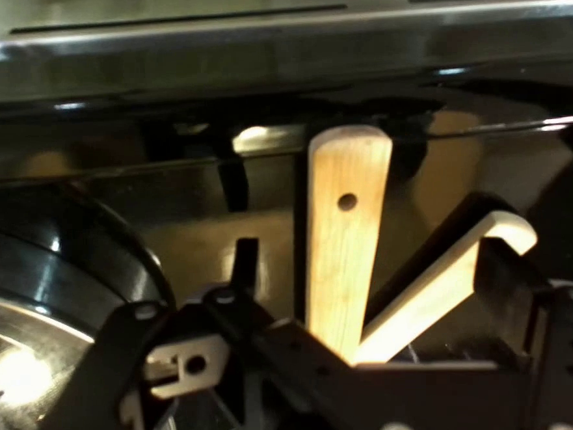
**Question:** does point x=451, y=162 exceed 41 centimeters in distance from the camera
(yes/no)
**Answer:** No.

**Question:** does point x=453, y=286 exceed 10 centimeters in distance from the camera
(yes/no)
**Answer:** Yes.

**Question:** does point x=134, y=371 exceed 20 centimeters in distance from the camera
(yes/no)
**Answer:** No.

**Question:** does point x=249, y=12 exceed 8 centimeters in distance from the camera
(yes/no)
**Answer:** Yes.

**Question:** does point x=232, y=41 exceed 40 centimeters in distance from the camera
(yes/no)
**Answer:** No.

